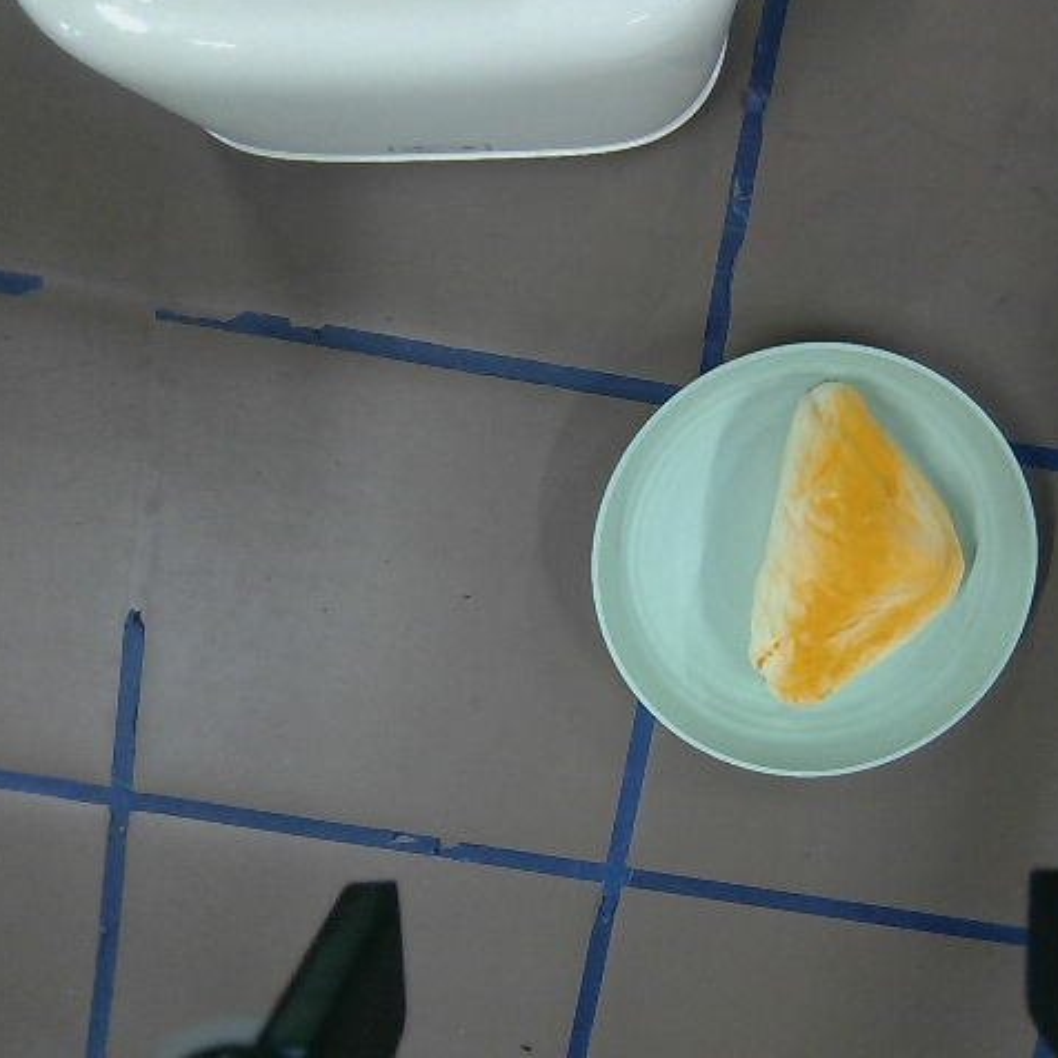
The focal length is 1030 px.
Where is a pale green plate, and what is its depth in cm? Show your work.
Position in the image: (683, 523)
Edges: (615, 659), (1014, 460)
Size in the image = √((1014 − 615)² + (659 − 460)²) = 446 px
Real size ≈ 20.0 cm
Distance = focal length × real size ÷ size in the image = 1030 × 20.0 ÷ 446 = 46.2 cm
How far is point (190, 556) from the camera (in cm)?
48.3
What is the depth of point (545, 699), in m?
0.498
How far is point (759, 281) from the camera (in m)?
0.462
